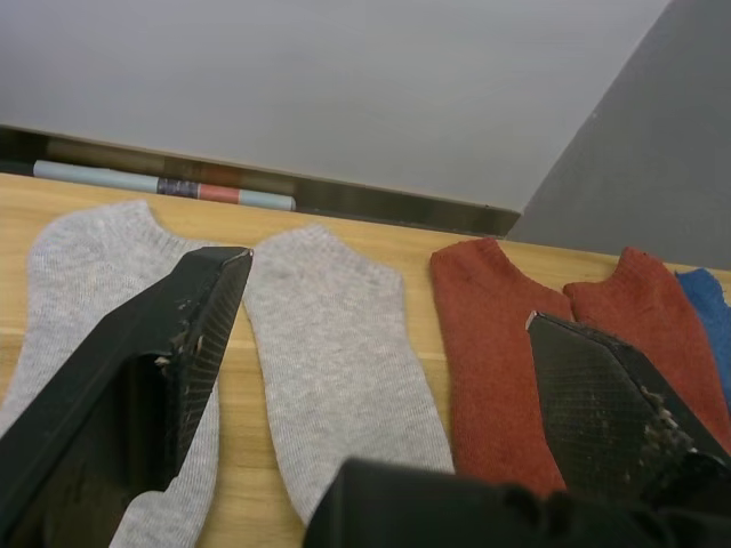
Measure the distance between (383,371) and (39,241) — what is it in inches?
7.24

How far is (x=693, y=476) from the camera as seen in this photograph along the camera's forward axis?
62mm

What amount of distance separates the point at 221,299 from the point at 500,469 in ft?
0.535

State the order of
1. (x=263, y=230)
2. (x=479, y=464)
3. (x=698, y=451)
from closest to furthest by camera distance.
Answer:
(x=698, y=451)
(x=479, y=464)
(x=263, y=230)

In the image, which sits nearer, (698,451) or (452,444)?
(698,451)

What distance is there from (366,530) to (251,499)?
0.513 feet

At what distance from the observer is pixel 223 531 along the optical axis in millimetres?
171

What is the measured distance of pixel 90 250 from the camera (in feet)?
0.745

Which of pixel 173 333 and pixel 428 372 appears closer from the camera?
pixel 173 333

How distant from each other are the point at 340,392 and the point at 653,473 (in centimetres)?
15.8

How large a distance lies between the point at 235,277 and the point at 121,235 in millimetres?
184

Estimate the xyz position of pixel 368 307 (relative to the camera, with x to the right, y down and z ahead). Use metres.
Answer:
(0.000, 0.018, 0.245)

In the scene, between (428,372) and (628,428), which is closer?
(628,428)

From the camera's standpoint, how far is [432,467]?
0.598 ft

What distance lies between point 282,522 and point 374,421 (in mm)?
54

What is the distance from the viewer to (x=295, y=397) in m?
0.208

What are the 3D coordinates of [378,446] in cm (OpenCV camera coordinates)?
(0.4, 7.4, 19.3)

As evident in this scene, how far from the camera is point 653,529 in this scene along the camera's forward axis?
5.3cm

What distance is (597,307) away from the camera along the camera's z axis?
264 millimetres

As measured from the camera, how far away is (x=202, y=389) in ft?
0.241

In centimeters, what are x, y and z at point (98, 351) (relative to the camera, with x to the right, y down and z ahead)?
(-3.7, 1.0, 6.1)

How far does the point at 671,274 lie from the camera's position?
0.966 feet

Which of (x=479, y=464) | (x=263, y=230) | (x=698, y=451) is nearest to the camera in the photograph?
(x=698, y=451)
